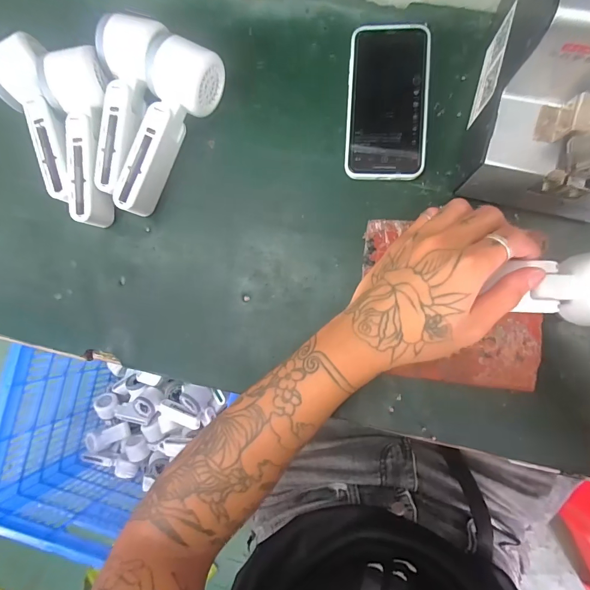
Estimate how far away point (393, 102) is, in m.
0.35
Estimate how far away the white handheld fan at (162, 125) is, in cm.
35.8
